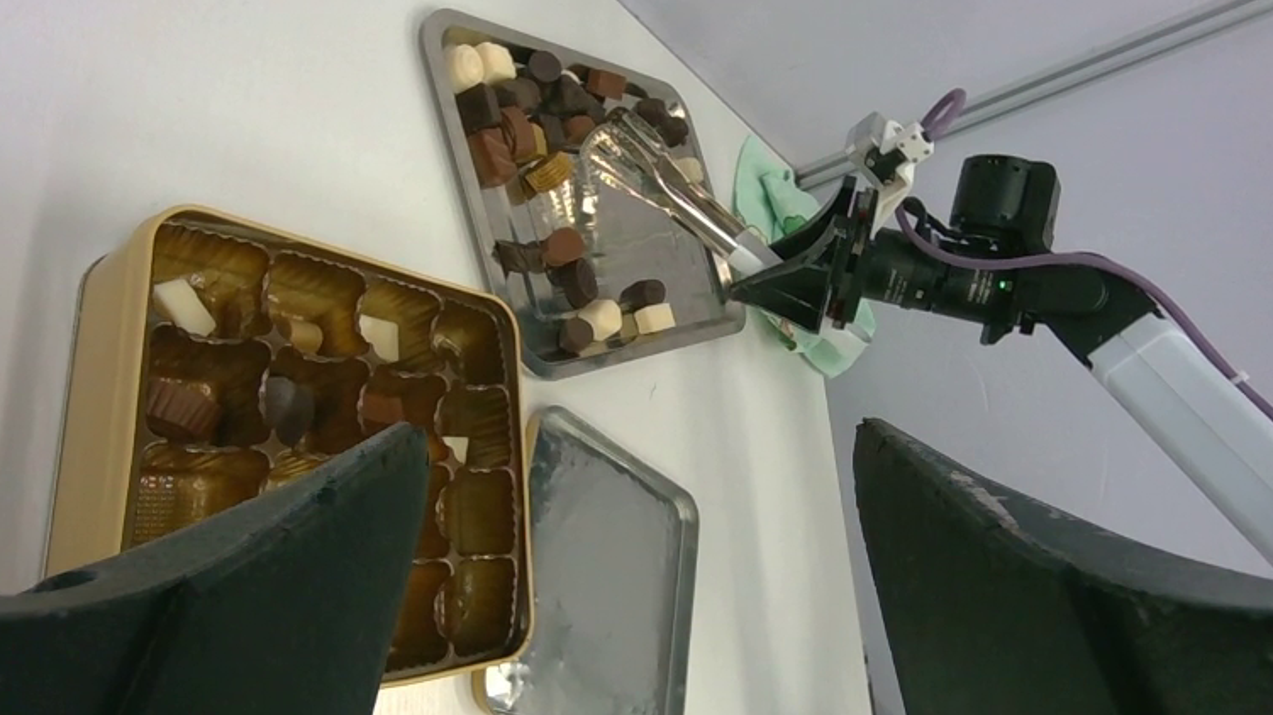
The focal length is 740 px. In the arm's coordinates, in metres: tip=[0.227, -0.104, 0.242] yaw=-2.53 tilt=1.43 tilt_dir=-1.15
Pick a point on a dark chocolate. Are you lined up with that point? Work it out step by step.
Dark chocolate: at (478, 105)
Spot straight below the gripper: (148, 554)
Error right in the picture ≈ 0.111 m
Error up in the picture ≈ 0.297 m
Picture right, in the arm's axes = (cos(yaw), sin(yaw)) = (cos(-2.53), sin(-2.53)) = (-0.819, -0.574)
Picture up, in the arm's axes = (-sin(yaw), cos(yaw)) = (0.574, -0.819)
Move = error right * picture right + error up * picture up = 0.111 * (-0.819, -0.574) + 0.297 * (0.574, -0.819) = (0.080, -0.307) m
Target = tip + move = (0.227, -0.104) + (0.080, -0.307) = (0.307, -0.411) m
Distance to move = sqrt(0.080^2 + (-0.307)^2) = 0.317 m
Lined up (within 0.02 m)? 0.317 >= 0.02, so no
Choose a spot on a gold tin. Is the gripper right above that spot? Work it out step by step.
Gold tin: at (468, 634)
Spot straight below the gripper: (148, 554)
Error right in the picture ≈ 0.124 m
Error up in the picture ≈ -0.023 m
Picture right, in the arm's axes = (cos(yaw), sin(yaw)) = (cos(-2.53), sin(-2.53)) = (-0.819, -0.574)
Picture up, in the arm's axes = (-sin(yaw), cos(yaw)) = (0.574, -0.819)
Move = error right * picture right + error up * picture up = 0.124 * (-0.819, -0.574) + (-0.023) * (0.574, -0.819) = (-0.115, -0.052) m
Target = tip + move = (0.227, -0.104) + (-0.115, -0.052) = (0.112, -0.156) m
Distance to move = sqrt((-0.115)^2 + (-0.052)^2) = 0.126 m
Lined up (within 0.02 m)? 0.126 >= 0.02, so no
